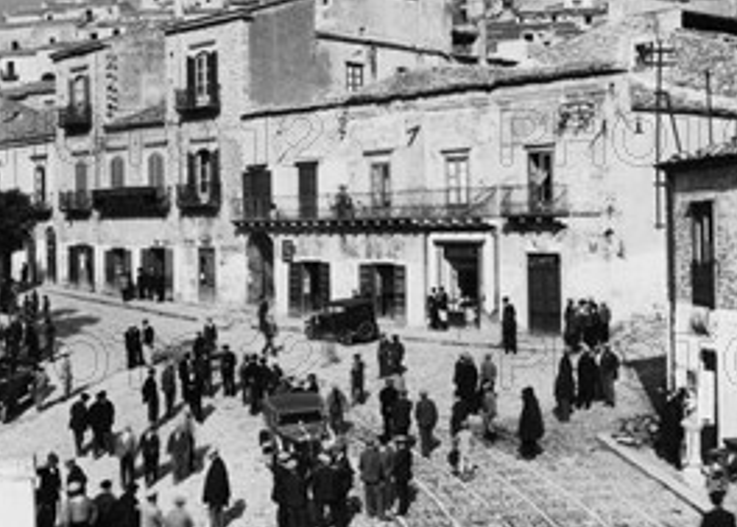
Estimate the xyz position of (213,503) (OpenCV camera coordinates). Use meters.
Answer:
(-2.10, 3.26, 16.09)

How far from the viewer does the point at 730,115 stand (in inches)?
1317

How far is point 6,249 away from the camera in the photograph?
4028cm

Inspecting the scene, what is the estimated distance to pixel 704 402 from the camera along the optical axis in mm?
21216

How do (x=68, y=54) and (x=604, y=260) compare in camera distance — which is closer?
(x=604, y=260)

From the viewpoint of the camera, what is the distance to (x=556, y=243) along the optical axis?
106 ft

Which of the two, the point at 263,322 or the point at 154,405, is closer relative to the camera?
the point at 154,405

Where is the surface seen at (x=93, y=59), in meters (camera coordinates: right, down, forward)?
(-10.95, -8.14, 46.64)

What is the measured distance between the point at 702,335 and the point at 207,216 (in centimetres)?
2338

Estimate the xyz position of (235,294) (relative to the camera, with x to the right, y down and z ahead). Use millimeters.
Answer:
(-4545, 1052, 40636)

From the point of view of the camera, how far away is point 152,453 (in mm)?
18088

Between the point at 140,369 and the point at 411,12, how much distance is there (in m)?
22.9

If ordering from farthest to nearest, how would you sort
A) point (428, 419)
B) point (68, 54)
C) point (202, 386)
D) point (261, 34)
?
point (68, 54) > point (261, 34) > point (202, 386) > point (428, 419)

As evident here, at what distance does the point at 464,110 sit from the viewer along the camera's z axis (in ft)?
112

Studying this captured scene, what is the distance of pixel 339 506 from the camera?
15908mm

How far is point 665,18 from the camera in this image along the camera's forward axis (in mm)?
32707

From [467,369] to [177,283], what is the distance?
23.4 metres

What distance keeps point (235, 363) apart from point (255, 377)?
3.23 metres

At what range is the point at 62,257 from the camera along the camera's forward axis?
49.0m

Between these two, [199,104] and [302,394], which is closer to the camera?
[302,394]

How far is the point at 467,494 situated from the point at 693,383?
5.86 metres

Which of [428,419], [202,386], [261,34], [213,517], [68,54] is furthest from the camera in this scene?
[68,54]

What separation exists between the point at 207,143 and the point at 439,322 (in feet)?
43.1
